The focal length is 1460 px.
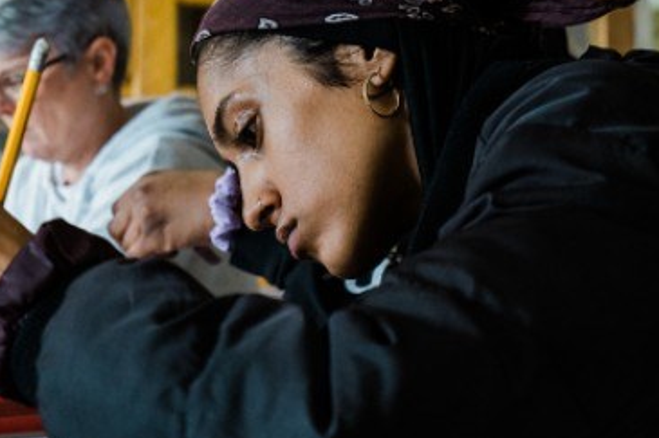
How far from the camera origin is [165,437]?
631 mm

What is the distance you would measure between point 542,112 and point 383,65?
0.20 metres

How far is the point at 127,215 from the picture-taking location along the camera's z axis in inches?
67.1

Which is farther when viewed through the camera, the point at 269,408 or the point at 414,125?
the point at 414,125

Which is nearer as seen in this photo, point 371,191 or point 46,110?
point 371,191

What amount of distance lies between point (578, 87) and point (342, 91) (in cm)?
22

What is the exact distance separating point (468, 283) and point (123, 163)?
4.97 ft

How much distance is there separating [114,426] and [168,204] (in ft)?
3.47

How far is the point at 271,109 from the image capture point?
921mm

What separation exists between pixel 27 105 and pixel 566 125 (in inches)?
25.4

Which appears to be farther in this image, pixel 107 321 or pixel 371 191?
pixel 371 191

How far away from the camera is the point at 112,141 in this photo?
2172 mm

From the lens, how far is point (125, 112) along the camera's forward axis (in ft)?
7.39

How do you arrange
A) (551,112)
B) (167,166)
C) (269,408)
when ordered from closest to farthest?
(269,408) → (551,112) → (167,166)

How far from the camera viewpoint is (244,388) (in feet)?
2.01

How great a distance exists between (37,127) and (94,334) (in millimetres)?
1522

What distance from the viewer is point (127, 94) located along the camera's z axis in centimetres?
401

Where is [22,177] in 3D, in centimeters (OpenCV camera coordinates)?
(-51, -7, 241)

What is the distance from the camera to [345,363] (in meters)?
0.60

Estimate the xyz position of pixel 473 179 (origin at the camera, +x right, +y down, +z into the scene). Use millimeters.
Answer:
(72, -20, 729)

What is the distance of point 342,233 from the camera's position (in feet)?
3.15

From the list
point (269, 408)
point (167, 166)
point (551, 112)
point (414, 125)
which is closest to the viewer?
point (269, 408)

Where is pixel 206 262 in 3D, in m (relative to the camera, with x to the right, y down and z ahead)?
(-0.17, 0.06, 1.99)
